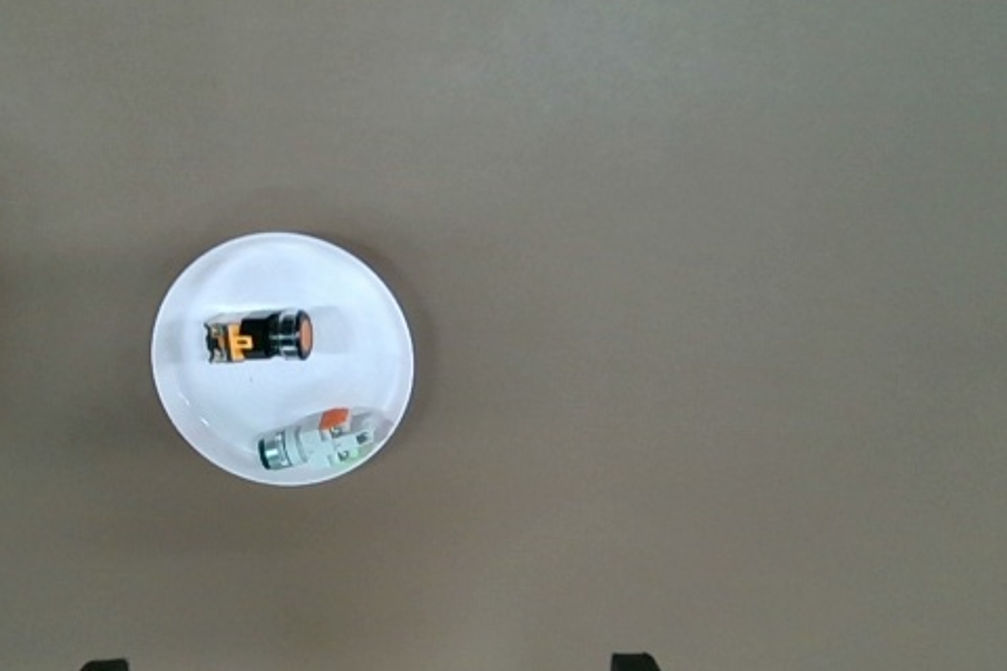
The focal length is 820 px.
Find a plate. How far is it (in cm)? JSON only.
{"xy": [221, 405], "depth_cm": 59.4}
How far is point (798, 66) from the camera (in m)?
0.530
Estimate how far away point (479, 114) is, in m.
0.540
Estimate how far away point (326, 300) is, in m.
0.572
